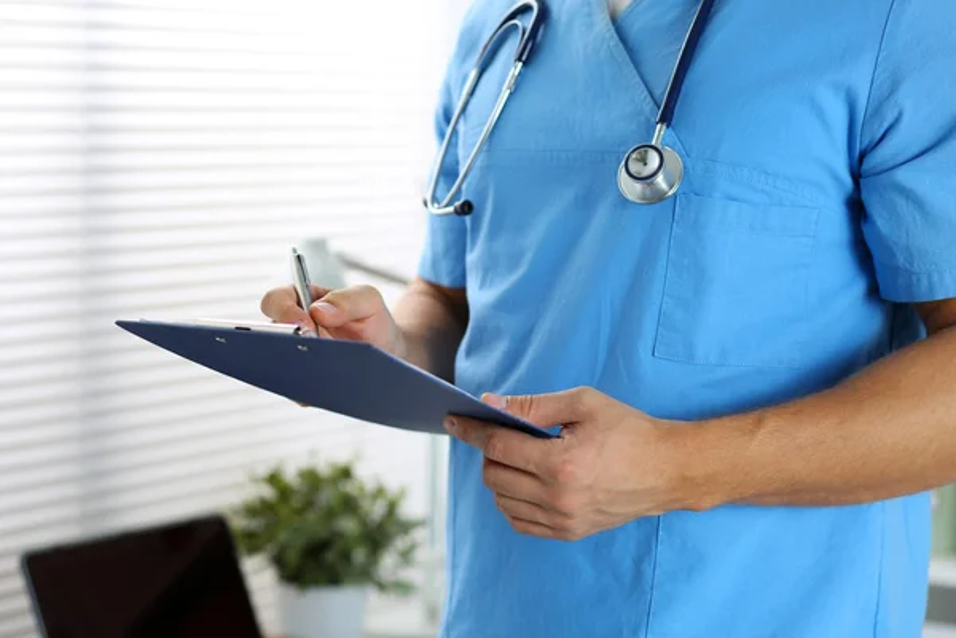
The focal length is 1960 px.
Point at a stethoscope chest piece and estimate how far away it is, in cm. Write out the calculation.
Position in the image: (650, 174)
Edge pixels: (619, 187), (681, 160)
Size in pixels = √((681 - 619)² + (187 - 160)²) = 68 px
True size ≈ 4.6 cm
Depth = focal length × true size / size in pixels = 1960 × 4.6 / 68 = 132.6 cm
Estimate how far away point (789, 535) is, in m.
1.355
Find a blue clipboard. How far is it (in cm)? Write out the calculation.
Position in the image: (327, 375)
Edge pixels: (117, 324), (553, 436)
Size in pixels = √((553 - 117)² + (436 - 324)²) = 450 px
True size ≈ 28.3 cm
Depth = focal length × true size / size in pixels = 1960 × 28.3 / 450 = 123.3 cm
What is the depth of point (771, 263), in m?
1.324
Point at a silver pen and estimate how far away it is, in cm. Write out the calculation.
Position in the image: (301, 279)
Edge pixels: (293, 248), (306, 311)
Size in pixels = √((306 - 293)² + (311 - 248)²) = 64 px
True size ≈ 4.5 cm
Depth = focal length × true size / size in pixels = 1960 × 4.5 / 64 = 137.8 cm
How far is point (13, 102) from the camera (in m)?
1.990
